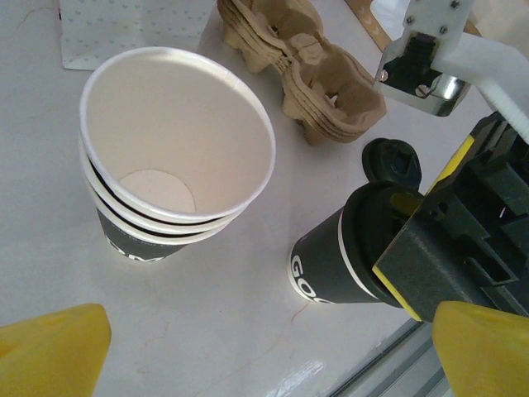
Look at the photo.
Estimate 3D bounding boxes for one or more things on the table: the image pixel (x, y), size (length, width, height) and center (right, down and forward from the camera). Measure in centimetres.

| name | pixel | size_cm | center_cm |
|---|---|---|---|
| stacked paper cups | [174, 146] | [8.5, 8.4, 14.2] | [-6.4, -0.6, 20.4] |

